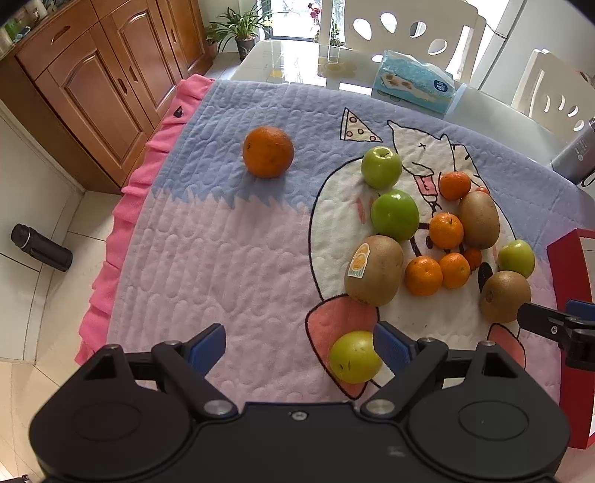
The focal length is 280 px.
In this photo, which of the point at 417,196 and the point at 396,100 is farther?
the point at 396,100

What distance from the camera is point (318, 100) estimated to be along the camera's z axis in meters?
0.33

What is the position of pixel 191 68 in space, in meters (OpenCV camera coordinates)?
(-0.635, -1.145, 1.273)

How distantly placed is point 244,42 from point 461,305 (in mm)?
1852

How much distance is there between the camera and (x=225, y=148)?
0.31 metres

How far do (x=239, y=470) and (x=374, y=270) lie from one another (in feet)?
0.65

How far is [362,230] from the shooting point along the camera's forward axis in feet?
0.91

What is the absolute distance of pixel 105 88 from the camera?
744 mm

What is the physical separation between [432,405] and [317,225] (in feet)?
0.76

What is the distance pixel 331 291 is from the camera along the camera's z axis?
0.26 metres

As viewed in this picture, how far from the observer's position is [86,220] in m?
1.10

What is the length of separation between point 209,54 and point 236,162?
1.73 meters

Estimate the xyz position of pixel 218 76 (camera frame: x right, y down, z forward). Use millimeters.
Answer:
(-506, -1165, 1426)

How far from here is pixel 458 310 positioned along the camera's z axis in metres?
0.26

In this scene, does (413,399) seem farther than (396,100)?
No

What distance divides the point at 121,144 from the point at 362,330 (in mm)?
1270

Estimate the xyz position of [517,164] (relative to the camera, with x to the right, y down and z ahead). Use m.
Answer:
(0.344, -0.150, 0.313)

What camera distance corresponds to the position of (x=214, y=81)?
1.112 feet

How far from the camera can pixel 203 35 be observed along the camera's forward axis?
1226 mm

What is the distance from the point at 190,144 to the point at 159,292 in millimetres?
182

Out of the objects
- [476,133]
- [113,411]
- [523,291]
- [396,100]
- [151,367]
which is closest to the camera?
[113,411]

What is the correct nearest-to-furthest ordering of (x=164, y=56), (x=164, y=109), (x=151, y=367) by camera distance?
(x=151, y=367)
(x=164, y=56)
(x=164, y=109)

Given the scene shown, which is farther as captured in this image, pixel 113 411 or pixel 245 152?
pixel 245 152
